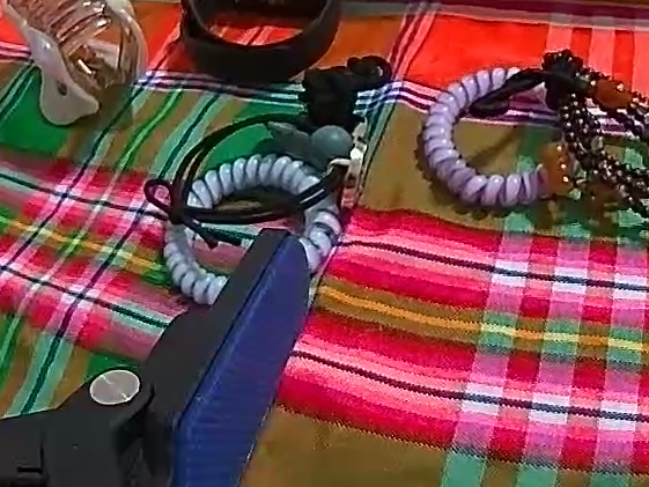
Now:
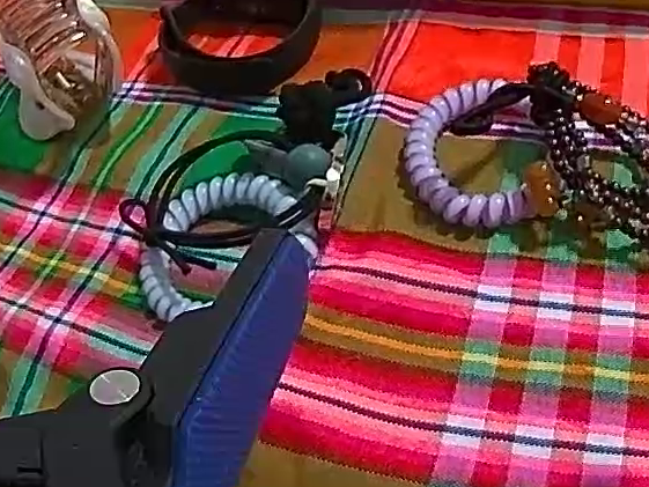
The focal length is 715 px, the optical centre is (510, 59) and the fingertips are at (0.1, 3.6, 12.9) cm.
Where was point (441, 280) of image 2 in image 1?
[460, 255]
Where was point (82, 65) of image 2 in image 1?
[104, 53]
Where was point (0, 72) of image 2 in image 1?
[22, 59]
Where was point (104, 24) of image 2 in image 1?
[129, 11]
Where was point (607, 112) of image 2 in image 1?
[619, 98]
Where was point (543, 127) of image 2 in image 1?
[557, 112]
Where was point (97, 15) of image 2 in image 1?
[123, 2]
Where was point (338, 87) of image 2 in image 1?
[359, 72]
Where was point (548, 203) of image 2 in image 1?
[563, 182]
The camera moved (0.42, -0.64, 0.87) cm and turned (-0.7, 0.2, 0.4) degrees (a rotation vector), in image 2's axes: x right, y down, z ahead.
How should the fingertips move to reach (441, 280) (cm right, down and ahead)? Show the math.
In image 1: (460, 255)
Lens distortion: small
Corrected for the turn = (460, 255) rotated by (0.7, -0.2, -0.4) degrees = (459, 246)
Shift in y = 246 - 280 = -34 px
Pixels from centre = 246 - 59 = 187 px
Depth = (focal length * move down - pixels from centre * move ahead) / shift = (715 * (-0.64) - 187 * 0.87) / (-34) = (-457.6 - 162.69) / (-34) = -620.29 / (-34) = 18.2 cm
Right of the camera ~ -1.8 cm
Down from the camera ~ 5.9 cm
Offset = (right, down, depth) - fingertips = (-1.8, 5.9, 18.2) - (0.1, 3.6, 12.9) = (-1.9, 2.3, 5.3) cm
If I closed now, would that point be between the fingertips? no
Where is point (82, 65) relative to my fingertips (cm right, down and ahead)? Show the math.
In image 1: (104, 53)
Lens distortion: too large to triangulate
Estimated depth ~ 20.7 cm
Right of the camera ~ -14.2 cm
Down from the camera ~ 0.2 cm
Offset = (right, down, depth) - fingertips = (-14.2, 0.2, 20.7) - (0.1, 3.6, 12.9) = (-14.3, -3.4, 7.8) cm
If I closed now, would that point be between the fingertips? no
